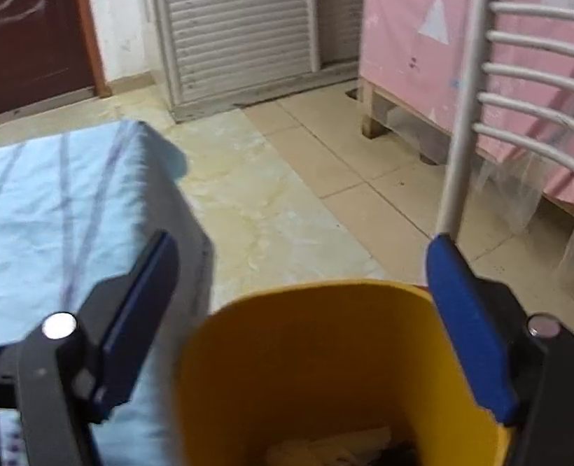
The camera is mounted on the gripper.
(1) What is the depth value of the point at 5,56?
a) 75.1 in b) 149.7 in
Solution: a
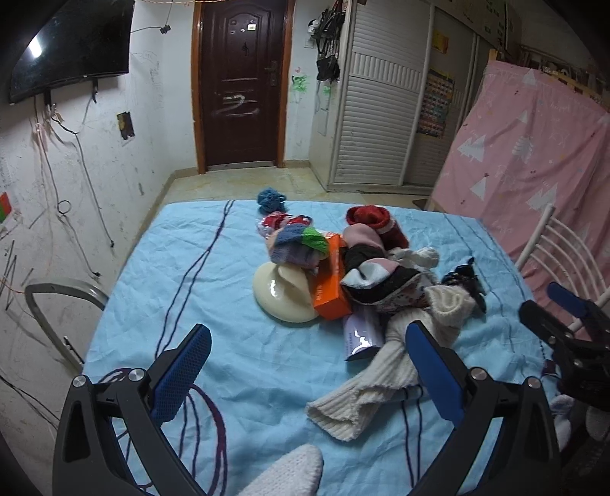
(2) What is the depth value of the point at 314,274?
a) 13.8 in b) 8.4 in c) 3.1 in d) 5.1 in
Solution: b
